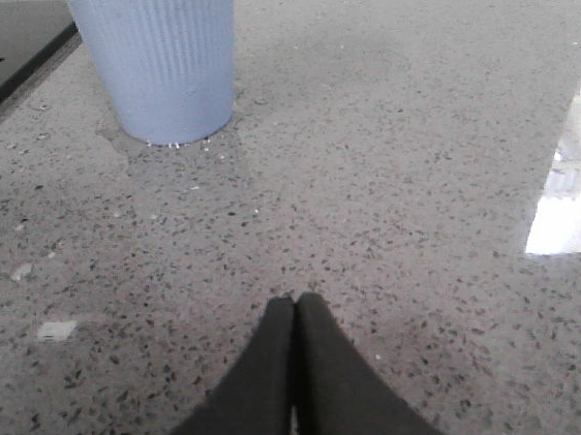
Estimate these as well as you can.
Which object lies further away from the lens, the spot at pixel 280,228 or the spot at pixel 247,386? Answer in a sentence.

The spot at pixel 280,228, it's more distant.

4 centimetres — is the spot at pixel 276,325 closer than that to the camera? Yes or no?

no

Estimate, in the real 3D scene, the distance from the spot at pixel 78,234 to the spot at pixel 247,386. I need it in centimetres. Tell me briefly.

Estimated: 14.4 centimetres.

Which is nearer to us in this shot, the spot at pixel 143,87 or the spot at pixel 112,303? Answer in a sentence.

The spot at pixel 112,303 is nearer.

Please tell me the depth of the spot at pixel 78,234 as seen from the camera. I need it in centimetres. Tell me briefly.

Around 19.9 centimetres.

